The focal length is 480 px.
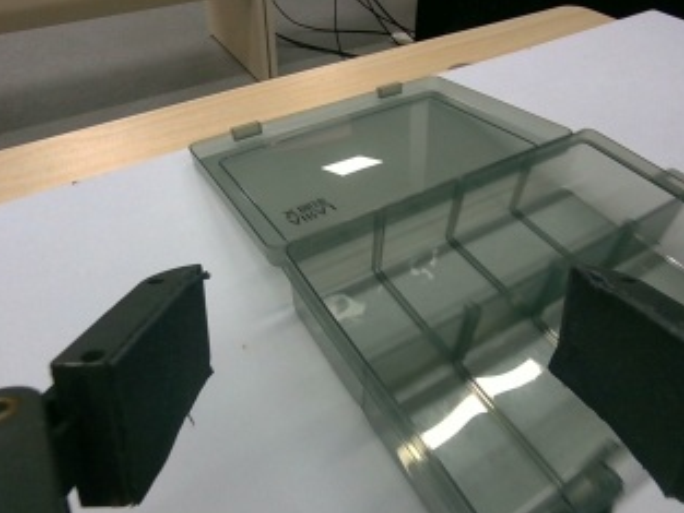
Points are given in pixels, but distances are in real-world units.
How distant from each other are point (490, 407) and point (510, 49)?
1.387ft

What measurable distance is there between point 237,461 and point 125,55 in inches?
83.39

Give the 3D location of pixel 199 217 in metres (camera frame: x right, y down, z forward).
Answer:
(-0.082, -0.023, 0.274)

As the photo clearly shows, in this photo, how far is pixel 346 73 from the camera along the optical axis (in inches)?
17.75

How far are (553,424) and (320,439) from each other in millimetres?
95

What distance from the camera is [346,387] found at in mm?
201

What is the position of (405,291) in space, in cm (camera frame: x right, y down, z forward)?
(3.2, 1.7, 23.6)

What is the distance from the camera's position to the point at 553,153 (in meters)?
0.271

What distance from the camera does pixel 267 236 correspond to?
0.243 metres

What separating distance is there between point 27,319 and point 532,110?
1.181 feet

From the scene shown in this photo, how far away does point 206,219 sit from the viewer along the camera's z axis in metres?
0.273

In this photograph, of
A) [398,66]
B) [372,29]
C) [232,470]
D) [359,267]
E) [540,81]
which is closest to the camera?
[232,470]

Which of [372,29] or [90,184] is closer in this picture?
[90,184]

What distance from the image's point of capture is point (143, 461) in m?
0.074

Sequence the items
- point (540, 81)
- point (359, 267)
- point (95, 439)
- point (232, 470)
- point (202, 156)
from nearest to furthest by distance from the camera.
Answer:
point (95, 439), point (232, 470), point (359, 267), point (202, 156), point (540, 81)

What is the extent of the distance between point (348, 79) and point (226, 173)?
0.205 meters

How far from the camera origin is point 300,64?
1.848 meters

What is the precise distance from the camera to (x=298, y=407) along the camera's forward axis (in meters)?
0.196

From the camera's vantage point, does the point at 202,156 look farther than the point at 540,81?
No

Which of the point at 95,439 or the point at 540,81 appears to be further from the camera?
the point at 540,81

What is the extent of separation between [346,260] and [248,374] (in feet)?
0.230

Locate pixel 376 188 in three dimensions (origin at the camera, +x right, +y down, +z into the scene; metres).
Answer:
(0.021, -0.041, 0.289)

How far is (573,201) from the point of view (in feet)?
0.939
